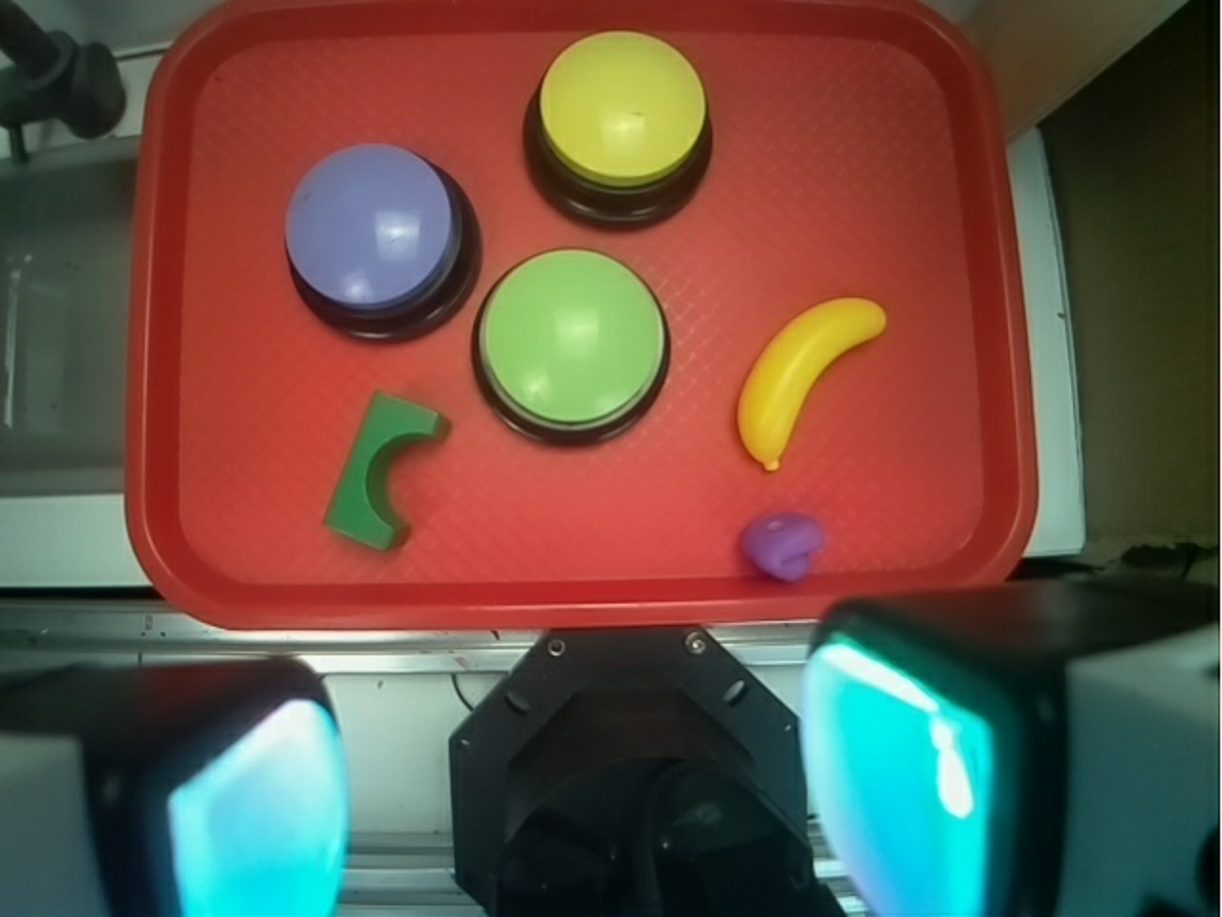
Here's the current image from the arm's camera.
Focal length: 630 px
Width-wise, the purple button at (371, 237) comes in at 6.9 cm.
